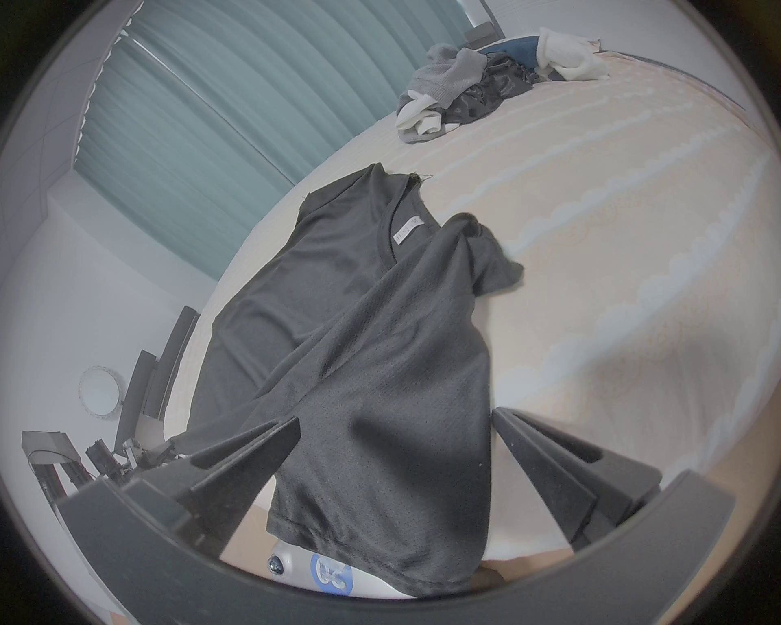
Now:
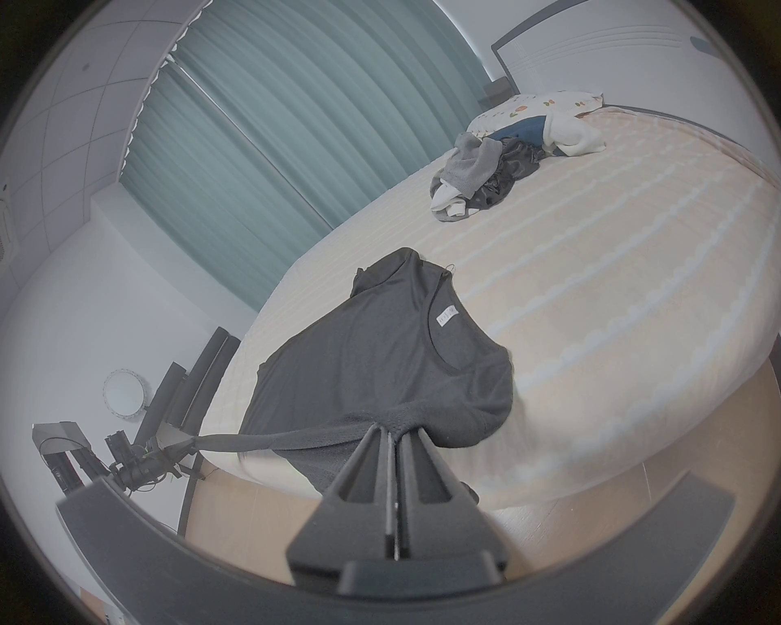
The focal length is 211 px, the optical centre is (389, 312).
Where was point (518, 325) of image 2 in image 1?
[542, 246]
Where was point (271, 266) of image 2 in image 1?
[234, 233]
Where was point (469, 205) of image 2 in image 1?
[446, 119]
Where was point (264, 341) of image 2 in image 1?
[216, 312]
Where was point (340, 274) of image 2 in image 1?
[291, 224]
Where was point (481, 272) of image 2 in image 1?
[467, 181]
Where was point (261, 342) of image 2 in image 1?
[214, 314]
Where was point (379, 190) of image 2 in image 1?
[347, 140]
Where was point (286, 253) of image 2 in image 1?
[249, 217]
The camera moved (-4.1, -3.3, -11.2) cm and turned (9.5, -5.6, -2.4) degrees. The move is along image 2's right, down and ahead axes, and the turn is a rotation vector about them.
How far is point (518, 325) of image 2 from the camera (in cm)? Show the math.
Match in image 1: (542, 246)
Lens distortion: too large to triangulate
Depth ~ 21.4 cm
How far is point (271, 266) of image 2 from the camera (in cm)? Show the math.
Match in image 1: (234, 233)
Lens distortion: too large to triangulate
Depth ~ 201.1 cm
